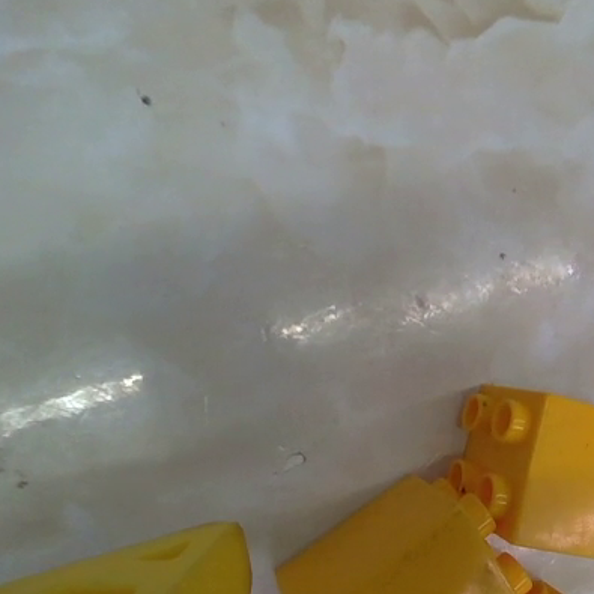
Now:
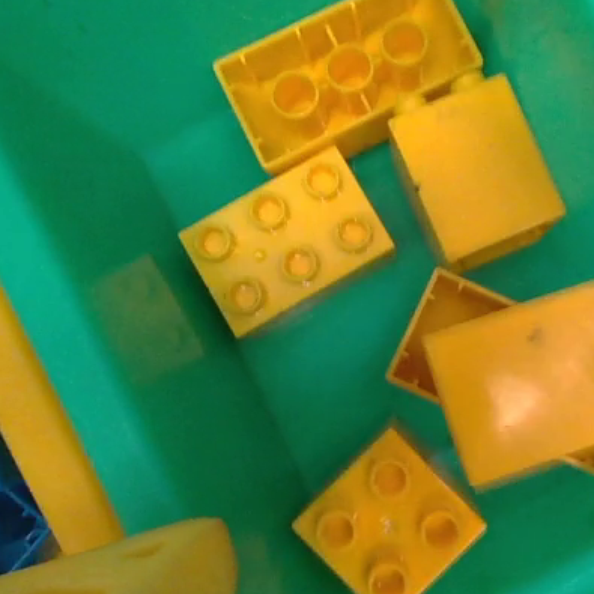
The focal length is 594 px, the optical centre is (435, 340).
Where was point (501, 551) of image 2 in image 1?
out of view
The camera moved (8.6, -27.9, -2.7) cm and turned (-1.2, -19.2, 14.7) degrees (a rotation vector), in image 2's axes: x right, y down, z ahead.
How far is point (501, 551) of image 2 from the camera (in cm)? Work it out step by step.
In image 1: out of view, so can't triangulate
Estimated depth ~ 14.5 cm
